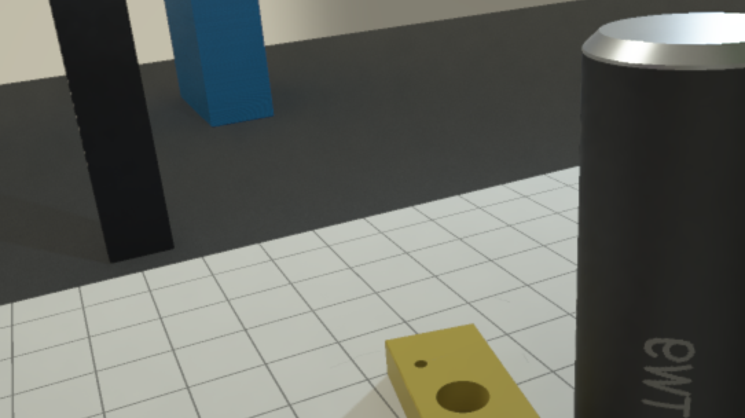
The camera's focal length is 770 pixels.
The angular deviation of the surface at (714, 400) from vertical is 0°.
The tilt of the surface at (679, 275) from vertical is 0°.
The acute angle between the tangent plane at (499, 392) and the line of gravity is 90°.
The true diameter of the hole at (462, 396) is 1.8cm.
